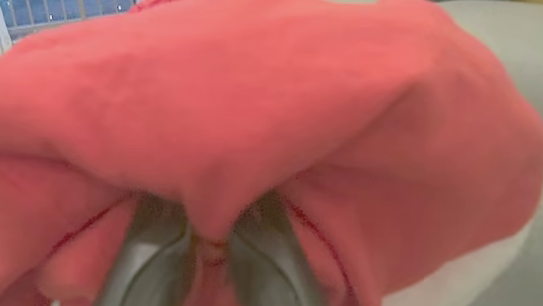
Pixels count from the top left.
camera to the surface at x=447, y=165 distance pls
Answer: Around 10.1cm.
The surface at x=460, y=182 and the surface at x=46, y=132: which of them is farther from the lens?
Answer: The surface at x=460, y=182.
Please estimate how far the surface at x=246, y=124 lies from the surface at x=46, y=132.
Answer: Around 3.5cm.
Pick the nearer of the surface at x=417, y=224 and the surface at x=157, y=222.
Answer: The surface at x=157, y=222.
